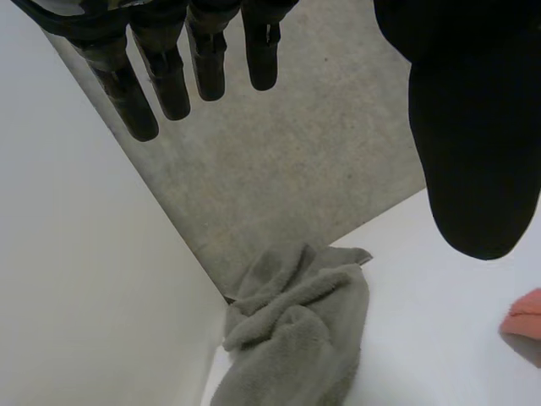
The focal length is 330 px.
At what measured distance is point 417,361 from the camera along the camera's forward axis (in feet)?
0.935

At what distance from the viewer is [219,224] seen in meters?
0.691

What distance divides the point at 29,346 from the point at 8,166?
8.15 inches

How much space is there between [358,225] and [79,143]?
0.532m

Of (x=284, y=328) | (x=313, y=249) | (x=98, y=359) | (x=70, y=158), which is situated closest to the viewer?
(x=98, y=359)

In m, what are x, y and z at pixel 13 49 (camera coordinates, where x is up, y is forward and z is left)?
(0.240, 0.505, 0.396)

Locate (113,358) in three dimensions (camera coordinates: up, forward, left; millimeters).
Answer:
(-165, 357, 171)

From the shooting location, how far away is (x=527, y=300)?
0.870 ft

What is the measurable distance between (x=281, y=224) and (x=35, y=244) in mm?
436

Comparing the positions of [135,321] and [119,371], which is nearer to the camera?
[119,371]

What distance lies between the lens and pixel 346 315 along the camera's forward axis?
1.271 feet

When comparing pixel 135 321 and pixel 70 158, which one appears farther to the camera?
pixel 70 158

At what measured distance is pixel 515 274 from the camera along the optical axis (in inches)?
12.18

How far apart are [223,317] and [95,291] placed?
0.305 metres

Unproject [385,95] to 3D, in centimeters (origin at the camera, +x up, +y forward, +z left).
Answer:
(21.4, 64.0, -22.2)

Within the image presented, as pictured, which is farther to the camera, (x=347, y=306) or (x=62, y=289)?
(x=347, y=306)

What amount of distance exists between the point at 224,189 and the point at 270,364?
38.7cm

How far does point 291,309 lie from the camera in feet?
1.349

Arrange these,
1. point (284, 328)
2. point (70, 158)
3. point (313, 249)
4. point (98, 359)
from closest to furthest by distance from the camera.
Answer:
point (98, 359) → point (284, 328) → point (70, 158) → point (313, 249)

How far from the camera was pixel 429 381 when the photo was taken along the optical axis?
260 millimetres

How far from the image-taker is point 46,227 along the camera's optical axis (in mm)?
373

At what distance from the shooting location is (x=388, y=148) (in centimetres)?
65.8

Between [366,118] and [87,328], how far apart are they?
570mm
